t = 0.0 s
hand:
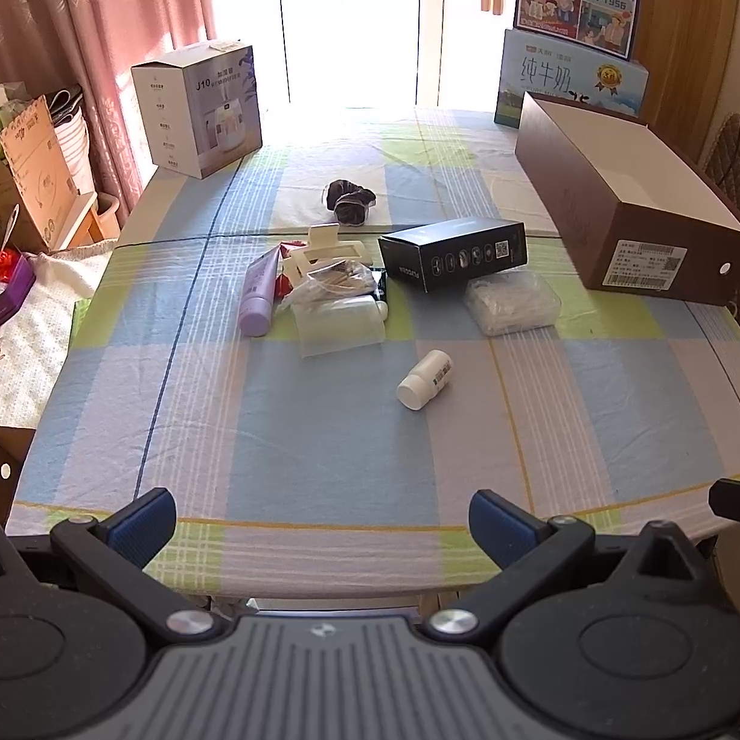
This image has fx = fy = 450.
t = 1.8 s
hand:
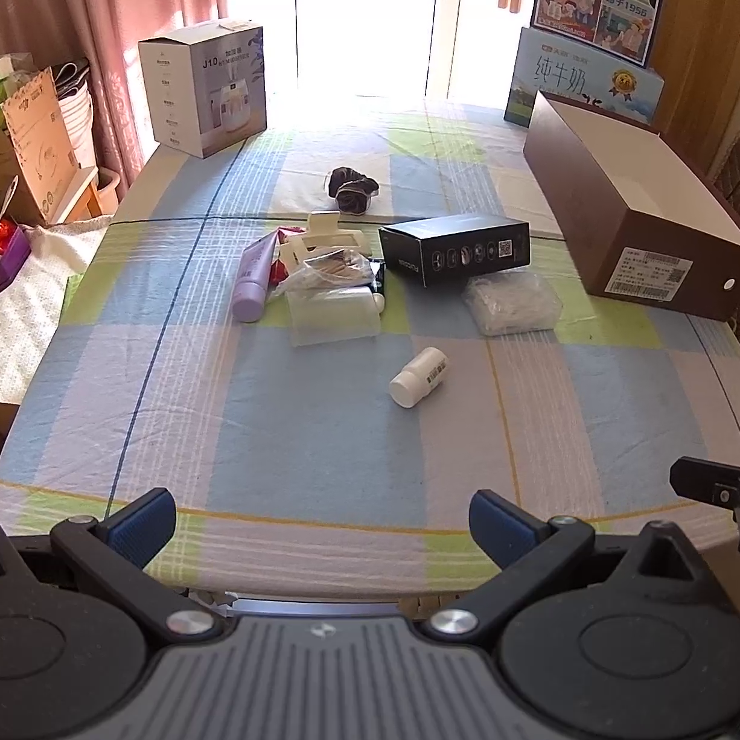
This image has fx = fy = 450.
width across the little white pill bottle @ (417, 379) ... 0.028 m
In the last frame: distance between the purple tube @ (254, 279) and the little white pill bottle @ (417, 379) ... 0.165 m
